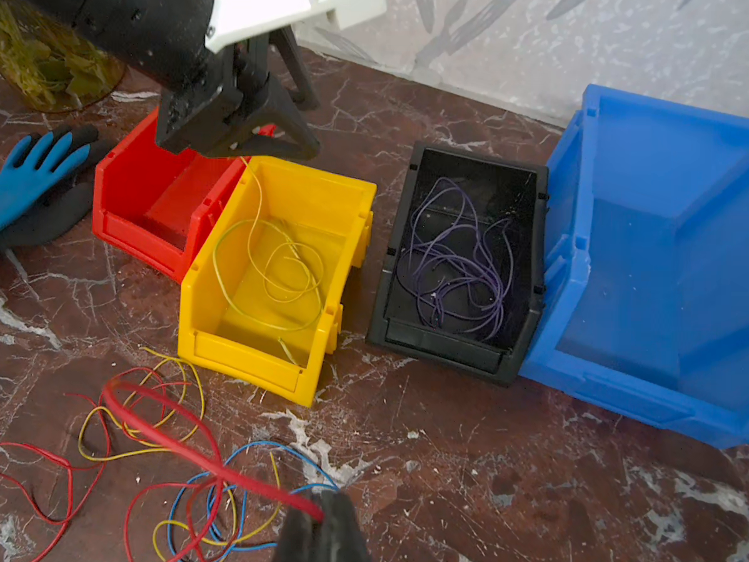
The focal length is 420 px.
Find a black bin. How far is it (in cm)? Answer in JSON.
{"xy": [503, 186], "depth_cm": 40.1}
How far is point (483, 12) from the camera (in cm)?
50.2
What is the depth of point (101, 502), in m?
0.329
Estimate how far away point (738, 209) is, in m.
0.355
